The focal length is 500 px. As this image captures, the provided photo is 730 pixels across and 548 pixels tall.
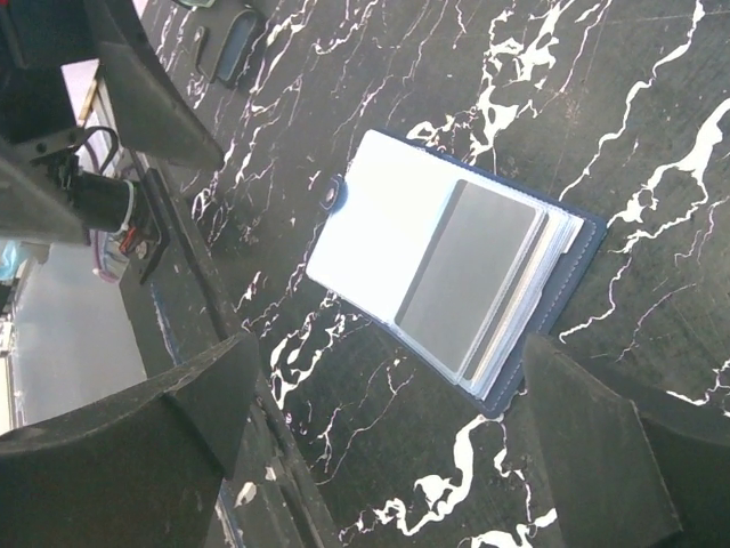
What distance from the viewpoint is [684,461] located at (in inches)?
2.48

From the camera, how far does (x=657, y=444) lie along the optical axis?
0.229 feet

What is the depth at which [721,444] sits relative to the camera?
5.8cm

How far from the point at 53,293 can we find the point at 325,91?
0.654 metres

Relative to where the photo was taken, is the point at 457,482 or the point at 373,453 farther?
the point at 373,453

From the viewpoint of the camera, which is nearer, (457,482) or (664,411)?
(664,411)

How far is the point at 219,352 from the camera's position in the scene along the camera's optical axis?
0.407 feet

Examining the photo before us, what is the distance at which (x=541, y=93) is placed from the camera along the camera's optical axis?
24.0 centimetres

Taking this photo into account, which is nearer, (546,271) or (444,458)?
(546,271)

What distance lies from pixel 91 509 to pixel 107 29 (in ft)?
0.927

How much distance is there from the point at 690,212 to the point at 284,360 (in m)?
0.267

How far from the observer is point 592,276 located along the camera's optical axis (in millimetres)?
210

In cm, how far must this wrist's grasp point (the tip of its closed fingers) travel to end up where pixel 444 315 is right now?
10.1

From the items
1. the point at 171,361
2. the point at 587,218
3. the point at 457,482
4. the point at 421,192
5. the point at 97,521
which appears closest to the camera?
the point at 97,521

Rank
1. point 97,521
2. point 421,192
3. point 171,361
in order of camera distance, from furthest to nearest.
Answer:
point 171,361, point 421,192, point 97,521

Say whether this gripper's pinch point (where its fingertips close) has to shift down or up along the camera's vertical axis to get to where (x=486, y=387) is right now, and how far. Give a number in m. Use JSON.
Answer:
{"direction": "down", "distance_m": 0.032}

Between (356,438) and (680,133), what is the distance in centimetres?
23.1

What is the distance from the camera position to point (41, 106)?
0.920 feet

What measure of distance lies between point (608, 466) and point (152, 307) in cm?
51.4

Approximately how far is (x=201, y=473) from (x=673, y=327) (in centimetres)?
17.5

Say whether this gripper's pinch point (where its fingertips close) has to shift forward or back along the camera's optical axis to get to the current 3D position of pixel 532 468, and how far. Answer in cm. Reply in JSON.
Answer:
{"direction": "forward", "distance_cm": 6.8}

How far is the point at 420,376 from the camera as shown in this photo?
26.9 cm

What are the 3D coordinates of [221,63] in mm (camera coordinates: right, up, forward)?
(-130, 192, 459)

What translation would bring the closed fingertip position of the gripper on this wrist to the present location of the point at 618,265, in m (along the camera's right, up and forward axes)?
(0.100, 0.024, 0.054)

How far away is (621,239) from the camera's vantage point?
0.203 meters

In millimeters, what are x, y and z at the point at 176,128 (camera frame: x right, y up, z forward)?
(-108, 84, 292)

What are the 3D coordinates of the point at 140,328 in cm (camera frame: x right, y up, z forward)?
(-23.8, -5.8, 54.2)
